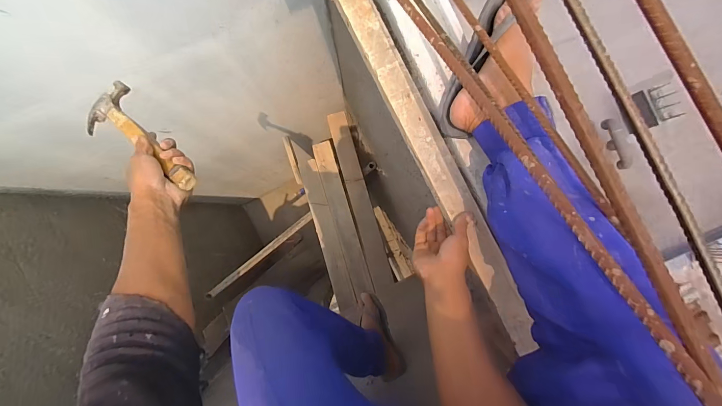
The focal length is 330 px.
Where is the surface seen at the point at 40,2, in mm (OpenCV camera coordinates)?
(-645, -403, 662)

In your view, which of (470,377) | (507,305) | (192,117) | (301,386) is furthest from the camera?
(192,117)

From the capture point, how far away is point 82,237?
1378mm

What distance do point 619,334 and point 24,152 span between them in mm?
1514

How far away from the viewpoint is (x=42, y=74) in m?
0.85

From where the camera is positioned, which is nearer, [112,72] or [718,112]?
[718,112]

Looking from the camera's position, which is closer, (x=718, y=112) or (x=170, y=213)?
(x=718, y=112)

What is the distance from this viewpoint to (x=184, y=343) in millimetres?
365

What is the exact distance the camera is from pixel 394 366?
33.72 inches

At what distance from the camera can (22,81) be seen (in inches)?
32.99

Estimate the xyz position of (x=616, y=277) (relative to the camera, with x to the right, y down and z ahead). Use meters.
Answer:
(0.193, 0.056, 0.249)

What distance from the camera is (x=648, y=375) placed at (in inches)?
12.54

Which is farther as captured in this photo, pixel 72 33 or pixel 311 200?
pixel 311 200

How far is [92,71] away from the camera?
91.0 cm

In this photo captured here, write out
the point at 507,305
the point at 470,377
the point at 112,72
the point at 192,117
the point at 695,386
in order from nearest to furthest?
the point at 695,386 < the point at 470,377 < the point at 507,305 < the point at 112,72 < the point at 192,117

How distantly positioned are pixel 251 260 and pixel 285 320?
4.686 feet

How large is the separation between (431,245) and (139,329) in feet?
1.40

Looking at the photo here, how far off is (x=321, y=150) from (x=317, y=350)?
140.5 centimetres

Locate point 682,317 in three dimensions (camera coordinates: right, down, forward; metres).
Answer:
(0.217, 0.077, 0.222)

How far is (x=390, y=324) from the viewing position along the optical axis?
68.91 inches

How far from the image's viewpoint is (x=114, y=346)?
12.72 inches

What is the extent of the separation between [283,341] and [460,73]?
47.5 centimetres

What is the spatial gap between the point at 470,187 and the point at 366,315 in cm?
55.8
